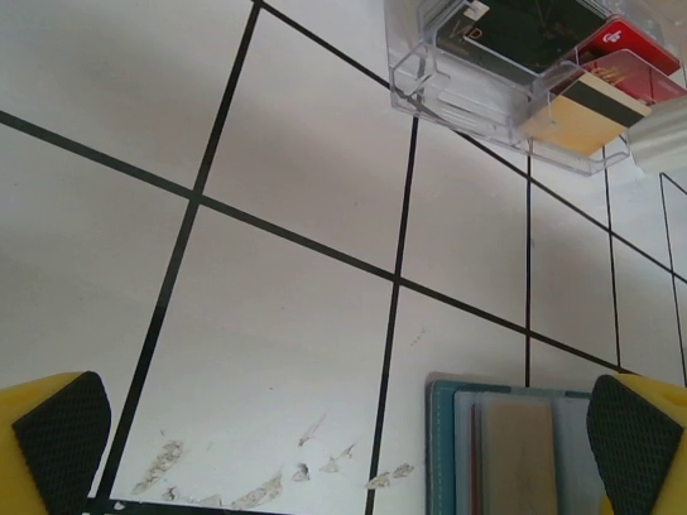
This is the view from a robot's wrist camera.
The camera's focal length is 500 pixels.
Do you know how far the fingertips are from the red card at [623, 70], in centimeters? about 28.1 centimeters
